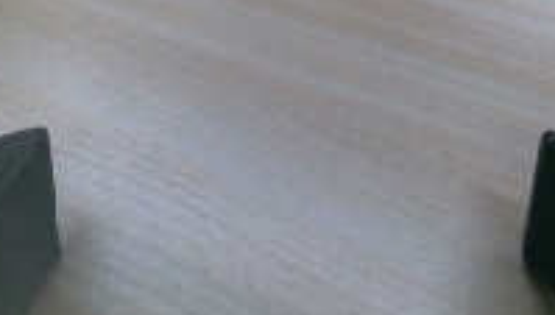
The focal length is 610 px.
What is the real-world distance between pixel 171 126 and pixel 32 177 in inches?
1.47

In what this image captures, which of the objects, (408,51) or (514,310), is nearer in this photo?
(514,310)

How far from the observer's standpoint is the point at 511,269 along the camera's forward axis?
106mm

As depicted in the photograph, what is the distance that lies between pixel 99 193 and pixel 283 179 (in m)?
0.03

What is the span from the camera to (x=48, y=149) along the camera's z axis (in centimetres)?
8.6

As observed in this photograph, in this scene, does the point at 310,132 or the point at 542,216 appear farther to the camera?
the point at 310,132

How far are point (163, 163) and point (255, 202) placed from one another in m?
0.02

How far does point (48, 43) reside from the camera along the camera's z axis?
0.396ft

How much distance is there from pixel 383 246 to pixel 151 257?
0.04 meters

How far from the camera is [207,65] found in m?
0.12

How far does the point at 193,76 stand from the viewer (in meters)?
0.12

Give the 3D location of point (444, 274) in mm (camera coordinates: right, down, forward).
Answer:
(28, 20, 105)

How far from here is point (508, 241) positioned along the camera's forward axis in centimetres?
10.8

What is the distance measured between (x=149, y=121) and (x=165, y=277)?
3.0cm

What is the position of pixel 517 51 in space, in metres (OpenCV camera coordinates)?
(0.049, -0.022, 0.126)

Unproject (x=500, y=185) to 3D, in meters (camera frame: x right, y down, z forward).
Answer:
(0.040, 0.005, 0.113)

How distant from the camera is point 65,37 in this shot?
12.2 centimetres

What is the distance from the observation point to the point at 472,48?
12.6 cm

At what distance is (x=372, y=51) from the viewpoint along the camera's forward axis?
12.4 centimetres

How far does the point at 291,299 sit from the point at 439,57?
0.191ft
